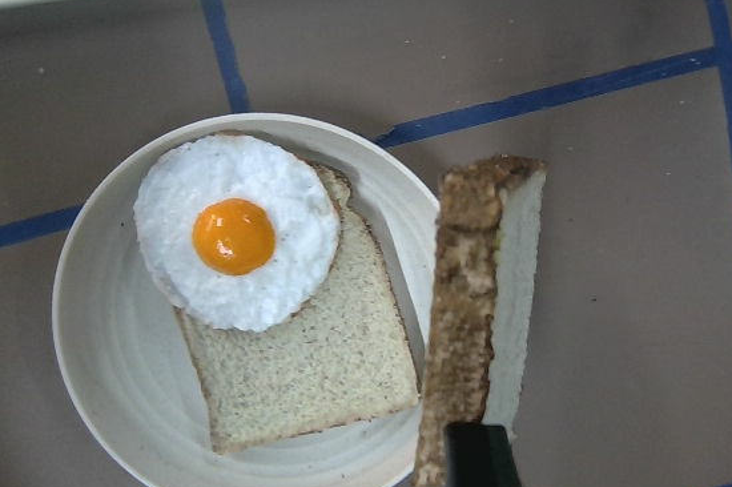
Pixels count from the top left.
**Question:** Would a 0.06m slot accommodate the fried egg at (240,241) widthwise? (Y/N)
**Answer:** N

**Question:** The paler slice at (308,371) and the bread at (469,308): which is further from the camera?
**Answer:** the paler slice

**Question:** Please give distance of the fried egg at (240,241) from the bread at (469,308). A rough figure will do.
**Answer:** 16cm

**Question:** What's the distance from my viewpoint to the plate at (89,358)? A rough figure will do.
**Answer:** 30cm

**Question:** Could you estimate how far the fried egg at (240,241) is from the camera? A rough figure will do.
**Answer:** 28cm

